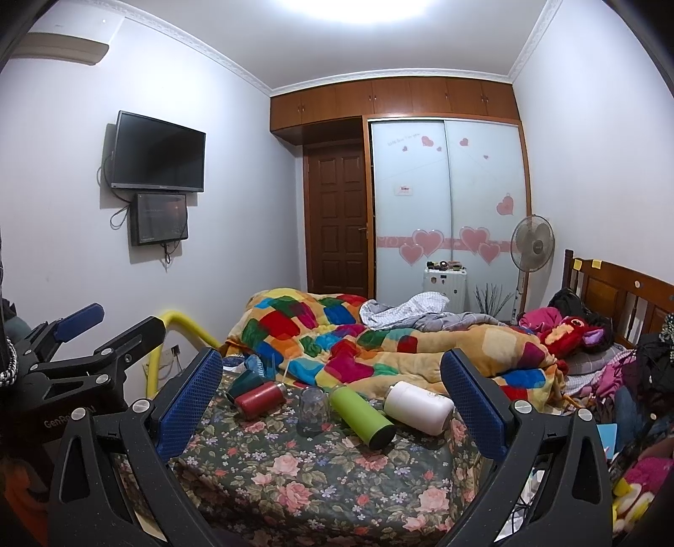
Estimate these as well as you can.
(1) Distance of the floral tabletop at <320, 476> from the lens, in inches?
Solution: 14.6 inches or so.
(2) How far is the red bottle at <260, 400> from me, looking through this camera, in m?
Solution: The red bottle at <260, 400> sits about 0.538 meters away.
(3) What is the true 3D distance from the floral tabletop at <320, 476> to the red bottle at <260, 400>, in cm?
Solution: Straight line: 23.3 centimeters.
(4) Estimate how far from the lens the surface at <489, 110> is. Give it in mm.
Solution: It's about 1729 millimeters away.
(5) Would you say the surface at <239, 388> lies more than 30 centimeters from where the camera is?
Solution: yes
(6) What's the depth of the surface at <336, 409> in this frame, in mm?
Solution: Estimated at 520 millimeters.
